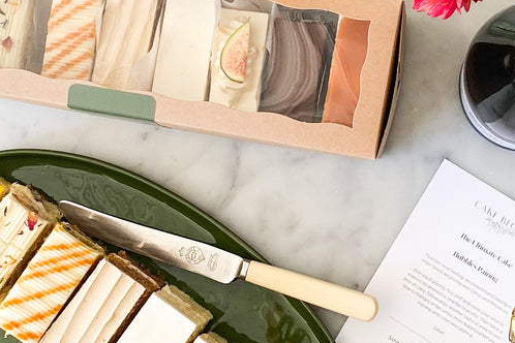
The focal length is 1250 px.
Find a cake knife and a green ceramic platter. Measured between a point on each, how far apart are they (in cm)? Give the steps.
Cake knife: pixel (217, 262), depth ≈ 75.4 cm
Green ceramic platter: pixel (234, 320), depth ≈ 76.7 cm
Gap in the image plane ≈ 3.8 cm
Depth gap = 76.7 − 75.4 = 1.3 cm
Distance = √(gap in the image plane² + depth gap²) = √(3.8² + 1.3²) = 4.0 cm
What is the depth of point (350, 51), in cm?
70.2
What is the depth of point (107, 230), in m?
0.760
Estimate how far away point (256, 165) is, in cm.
77.8
